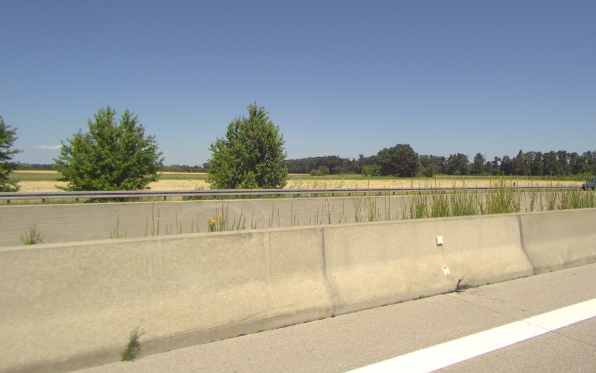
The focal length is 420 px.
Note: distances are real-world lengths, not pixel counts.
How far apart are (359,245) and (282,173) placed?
2605 centimetres

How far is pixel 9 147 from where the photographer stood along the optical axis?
23.8 m

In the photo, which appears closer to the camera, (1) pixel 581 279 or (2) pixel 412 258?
(2) pixel 412 258

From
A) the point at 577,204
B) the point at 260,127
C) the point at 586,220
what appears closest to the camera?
the point at 586,220

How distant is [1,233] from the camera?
4923 millimetres

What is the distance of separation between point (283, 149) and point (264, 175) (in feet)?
8.68

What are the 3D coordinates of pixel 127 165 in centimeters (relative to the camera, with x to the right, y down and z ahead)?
(-997, -120, 2507)

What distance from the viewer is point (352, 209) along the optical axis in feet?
24.3

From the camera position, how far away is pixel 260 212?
6572 mm

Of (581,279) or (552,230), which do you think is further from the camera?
(552,230)

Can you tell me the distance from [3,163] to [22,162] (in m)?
0.88

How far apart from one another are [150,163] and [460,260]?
76.0 ft

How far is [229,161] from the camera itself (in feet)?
93.9

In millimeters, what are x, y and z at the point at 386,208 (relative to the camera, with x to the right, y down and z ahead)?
(1659, 392, 7863)

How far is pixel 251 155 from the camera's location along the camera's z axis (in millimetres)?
28577

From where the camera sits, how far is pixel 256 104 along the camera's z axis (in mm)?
29437

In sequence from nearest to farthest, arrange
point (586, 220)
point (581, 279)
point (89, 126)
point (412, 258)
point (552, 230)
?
point (412, 258) < point (581, 279) < point (552, 230) < point (586, 220) < point (89, 126)

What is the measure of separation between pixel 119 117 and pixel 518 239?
23973 millimetres

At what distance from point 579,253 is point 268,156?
77.7 ft

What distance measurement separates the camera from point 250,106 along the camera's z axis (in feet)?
95.0

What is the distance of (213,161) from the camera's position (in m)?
30.1

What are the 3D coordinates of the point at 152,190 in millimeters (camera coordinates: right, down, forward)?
(-7473, 188, 22095)

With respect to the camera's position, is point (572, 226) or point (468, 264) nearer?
point (468, 264)
